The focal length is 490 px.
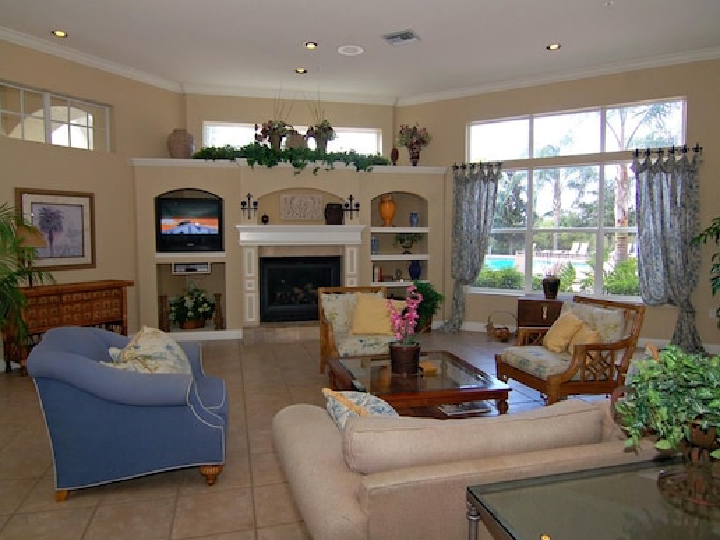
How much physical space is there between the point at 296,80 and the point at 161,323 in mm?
3752

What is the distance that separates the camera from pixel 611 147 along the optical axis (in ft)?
20.7

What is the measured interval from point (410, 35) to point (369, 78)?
153 centimetres

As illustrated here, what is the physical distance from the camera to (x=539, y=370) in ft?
12.2

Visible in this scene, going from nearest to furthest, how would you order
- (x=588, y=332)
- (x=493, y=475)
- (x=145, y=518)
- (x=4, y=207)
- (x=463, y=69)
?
(x=493, y=475)
(x=145, y=518)
(x=588, y=332)
(x=4, y=207)
(x=463, y=69)

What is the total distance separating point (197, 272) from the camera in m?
6.72

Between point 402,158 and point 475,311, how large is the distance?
2.57 m

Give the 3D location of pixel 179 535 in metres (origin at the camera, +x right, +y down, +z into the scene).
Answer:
(-0.88, 1.29, 2.38)

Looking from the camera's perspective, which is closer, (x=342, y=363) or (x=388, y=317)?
(x=342, y=363)

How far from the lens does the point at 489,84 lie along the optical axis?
686 centimetres

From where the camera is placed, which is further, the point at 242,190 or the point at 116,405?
the point at 242,190

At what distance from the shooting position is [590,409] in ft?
6.20

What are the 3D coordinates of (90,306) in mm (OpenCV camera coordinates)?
(-2970, 397, 5339)

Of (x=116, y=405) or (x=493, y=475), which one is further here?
(x=116, y=405)

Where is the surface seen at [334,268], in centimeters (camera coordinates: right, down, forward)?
(-38, -2, 709)

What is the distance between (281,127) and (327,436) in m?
5.38

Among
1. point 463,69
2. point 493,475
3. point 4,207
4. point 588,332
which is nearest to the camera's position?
point 493,475

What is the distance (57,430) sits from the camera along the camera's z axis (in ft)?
8.36

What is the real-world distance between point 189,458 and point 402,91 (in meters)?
5.96

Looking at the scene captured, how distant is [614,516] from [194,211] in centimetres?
610

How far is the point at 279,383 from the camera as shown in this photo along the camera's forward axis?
477cm

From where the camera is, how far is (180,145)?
6.47m

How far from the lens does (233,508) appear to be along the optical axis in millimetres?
2619
